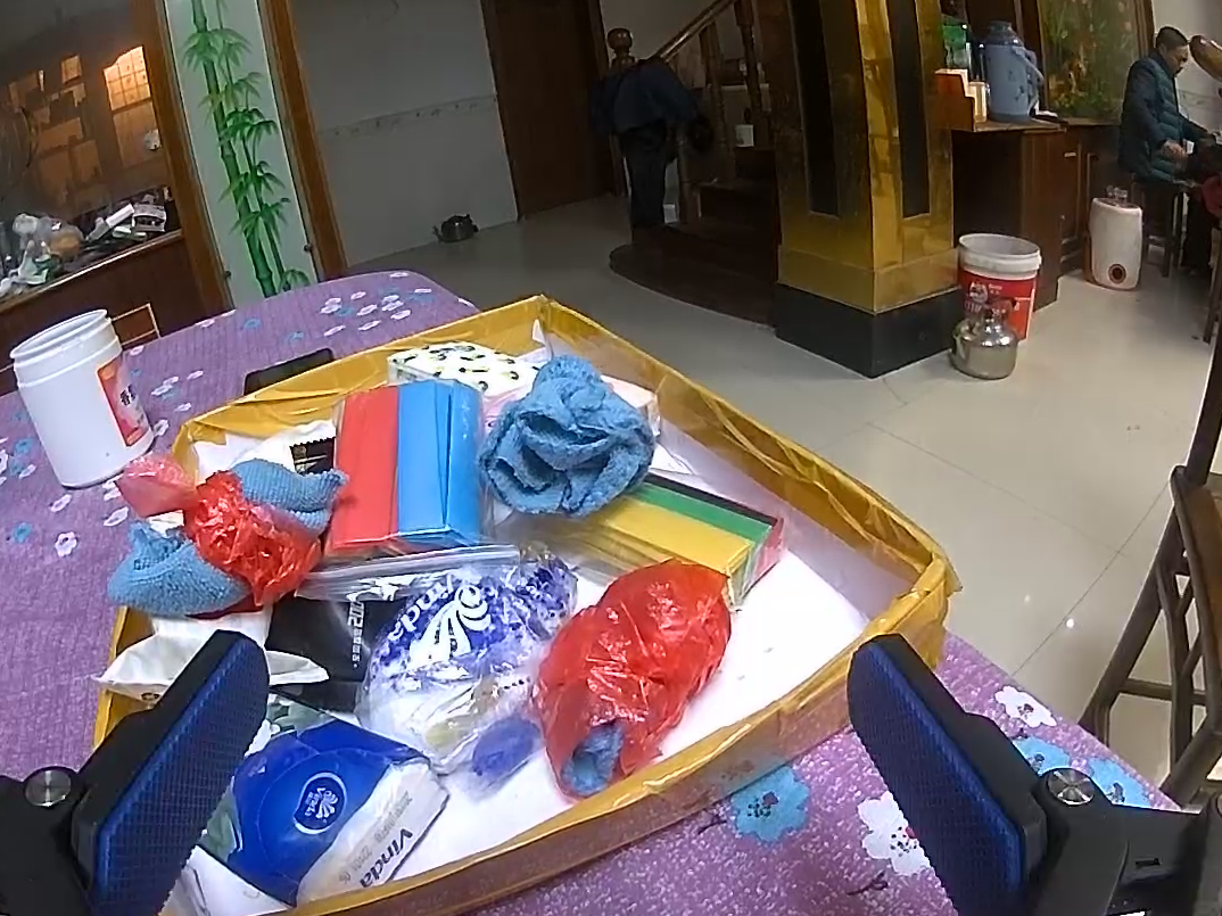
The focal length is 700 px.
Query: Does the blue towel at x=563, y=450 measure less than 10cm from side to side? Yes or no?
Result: yes
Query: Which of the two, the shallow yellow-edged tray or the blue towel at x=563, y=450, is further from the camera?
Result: The blue towel lies farther out.
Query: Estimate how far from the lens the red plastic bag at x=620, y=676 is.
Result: It's about 15.9cm away.
